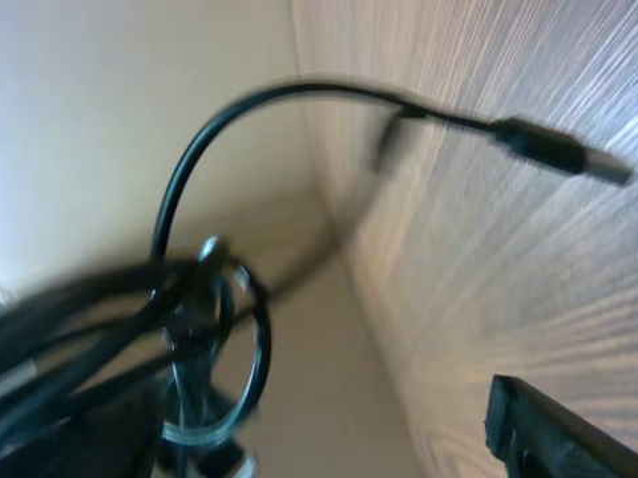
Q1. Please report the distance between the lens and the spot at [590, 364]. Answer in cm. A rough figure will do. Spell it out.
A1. nineteen centimetres

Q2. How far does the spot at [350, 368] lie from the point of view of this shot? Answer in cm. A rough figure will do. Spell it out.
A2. ninety-one centimetres

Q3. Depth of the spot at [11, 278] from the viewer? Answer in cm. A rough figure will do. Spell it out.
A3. ninety-nine centimetres

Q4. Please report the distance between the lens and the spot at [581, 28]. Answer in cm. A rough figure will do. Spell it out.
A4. fourteen centimetres

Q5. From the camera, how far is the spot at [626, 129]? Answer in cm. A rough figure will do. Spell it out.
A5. fourteen centimetres

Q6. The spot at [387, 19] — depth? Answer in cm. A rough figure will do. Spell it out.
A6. twenty-nine centimetres

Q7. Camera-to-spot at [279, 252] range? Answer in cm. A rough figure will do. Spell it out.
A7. one hundred two centimetres

